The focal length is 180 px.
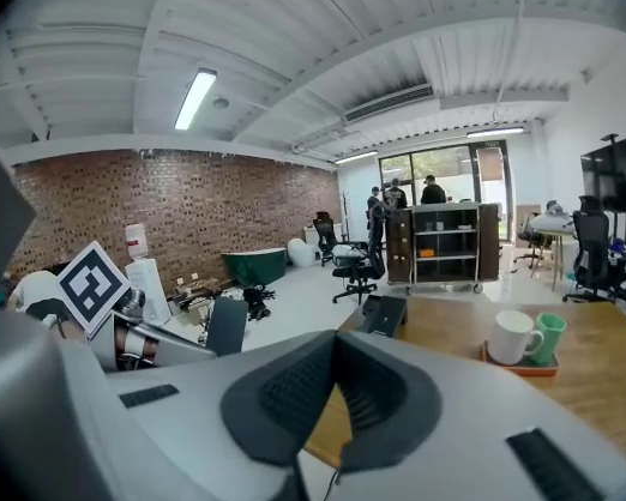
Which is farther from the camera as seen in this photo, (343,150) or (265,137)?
(343,150)

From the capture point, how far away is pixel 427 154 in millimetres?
3514

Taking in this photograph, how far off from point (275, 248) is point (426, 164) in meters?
4.066

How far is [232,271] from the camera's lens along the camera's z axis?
284.6 cm

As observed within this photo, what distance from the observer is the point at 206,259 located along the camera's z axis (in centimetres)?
276.3

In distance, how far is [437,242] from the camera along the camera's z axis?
1922 millimetres

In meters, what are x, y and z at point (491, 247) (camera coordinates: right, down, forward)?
(1.842, -0.016, 1.363)

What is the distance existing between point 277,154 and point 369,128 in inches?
79.16

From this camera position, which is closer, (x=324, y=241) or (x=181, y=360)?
(x=181, y=360)

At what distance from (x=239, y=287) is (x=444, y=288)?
3.070 meters

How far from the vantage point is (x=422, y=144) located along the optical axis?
346.1 cm

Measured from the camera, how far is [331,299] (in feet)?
7.070

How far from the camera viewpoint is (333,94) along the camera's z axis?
2.038 m

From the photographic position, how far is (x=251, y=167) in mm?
3226

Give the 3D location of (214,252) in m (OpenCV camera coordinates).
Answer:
(-1.645, 0.037, 2.850)

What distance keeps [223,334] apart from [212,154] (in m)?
3.409

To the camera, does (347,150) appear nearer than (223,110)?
No

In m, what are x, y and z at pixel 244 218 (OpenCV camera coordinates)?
(-1.268, -0.573, 3.210)

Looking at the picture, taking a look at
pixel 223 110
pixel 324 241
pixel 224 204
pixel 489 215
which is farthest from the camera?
pixel 324 241

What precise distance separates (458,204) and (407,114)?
162.8cm

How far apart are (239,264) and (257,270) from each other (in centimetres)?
29.3

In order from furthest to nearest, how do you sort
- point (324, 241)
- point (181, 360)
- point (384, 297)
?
point (324, 241) → point (384, 297) → point (181, 360)

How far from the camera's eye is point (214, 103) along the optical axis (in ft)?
4.934
